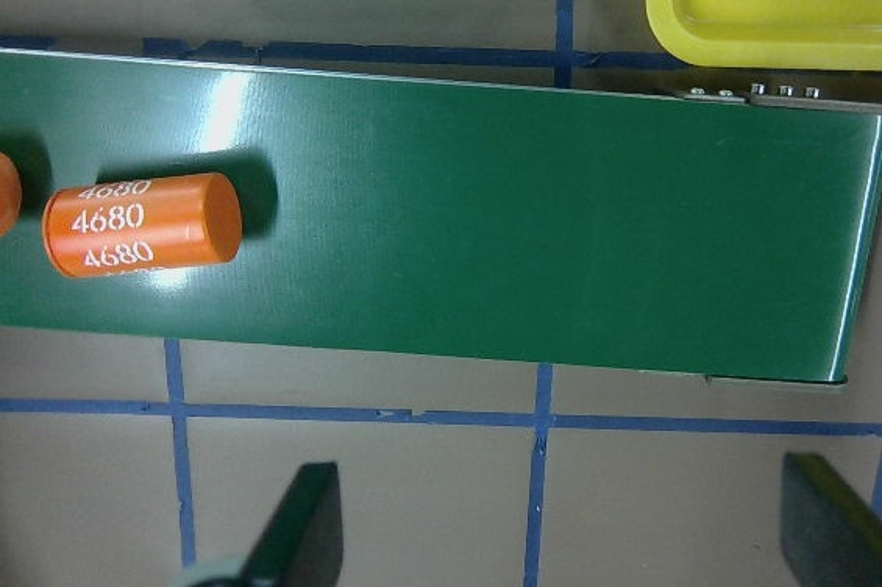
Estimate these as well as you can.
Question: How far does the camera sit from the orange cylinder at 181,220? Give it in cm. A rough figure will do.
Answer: About 35 cm from the camera.

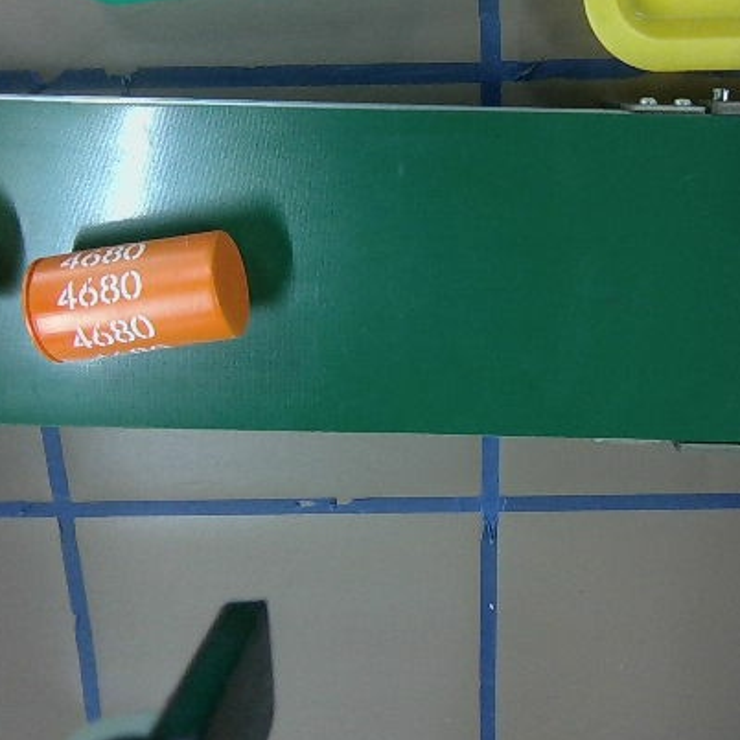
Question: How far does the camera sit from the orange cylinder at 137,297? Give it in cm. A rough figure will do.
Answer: About 35 cm from the camera.

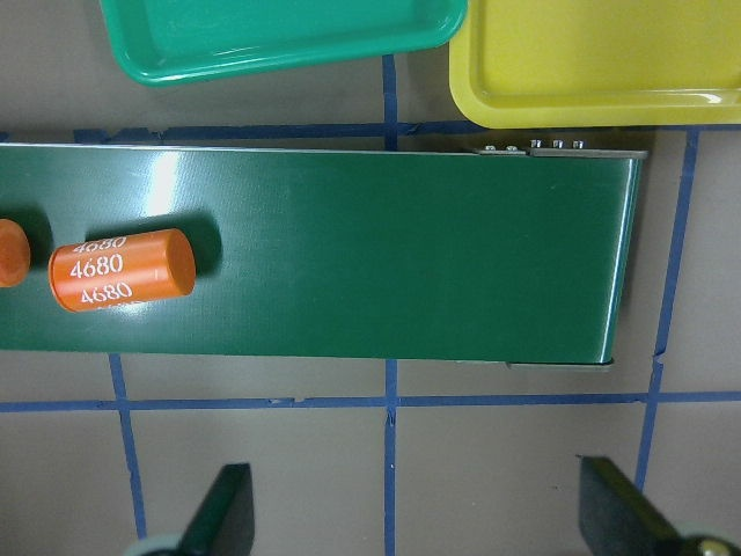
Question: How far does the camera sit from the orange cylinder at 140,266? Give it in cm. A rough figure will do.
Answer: About 35 cm from the camera.

